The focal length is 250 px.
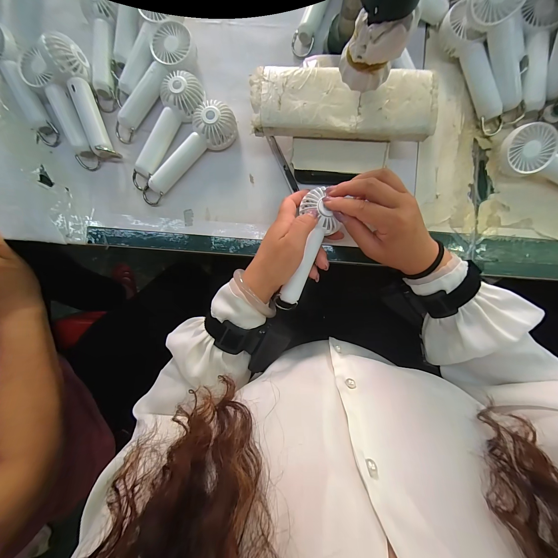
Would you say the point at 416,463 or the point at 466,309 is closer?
the point at 416,463

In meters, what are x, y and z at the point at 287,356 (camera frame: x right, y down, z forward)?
(0.010, 0.095, 0.299)

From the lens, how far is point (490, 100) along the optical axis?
317 millimetres

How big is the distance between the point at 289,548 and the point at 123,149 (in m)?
0.45

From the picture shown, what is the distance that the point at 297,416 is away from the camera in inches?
8.14

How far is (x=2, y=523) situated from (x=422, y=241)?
1.841ft

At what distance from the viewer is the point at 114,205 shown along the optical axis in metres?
0.35

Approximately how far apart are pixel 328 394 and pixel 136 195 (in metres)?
0.35

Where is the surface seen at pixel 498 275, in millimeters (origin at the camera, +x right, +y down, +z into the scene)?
(292, -5, 328)

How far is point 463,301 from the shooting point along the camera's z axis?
281mm

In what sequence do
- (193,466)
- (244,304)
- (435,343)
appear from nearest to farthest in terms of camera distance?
(193,466) < (244,304) < (435,343)

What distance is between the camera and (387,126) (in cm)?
28.8

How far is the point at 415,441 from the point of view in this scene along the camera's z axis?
0.19 meters

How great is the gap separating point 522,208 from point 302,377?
0.36 metres

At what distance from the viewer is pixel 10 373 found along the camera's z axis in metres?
0.33

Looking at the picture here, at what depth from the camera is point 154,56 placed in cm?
32.6

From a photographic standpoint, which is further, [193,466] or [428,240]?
[428,240]

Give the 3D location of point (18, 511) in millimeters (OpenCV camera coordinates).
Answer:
(-307, 274, 290)

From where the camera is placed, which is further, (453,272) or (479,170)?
(479,170)

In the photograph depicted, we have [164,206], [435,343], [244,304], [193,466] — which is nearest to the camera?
[193,466]

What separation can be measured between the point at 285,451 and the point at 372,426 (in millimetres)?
74

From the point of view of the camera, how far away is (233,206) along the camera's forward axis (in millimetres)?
345

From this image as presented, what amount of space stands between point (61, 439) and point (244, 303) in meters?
0.35
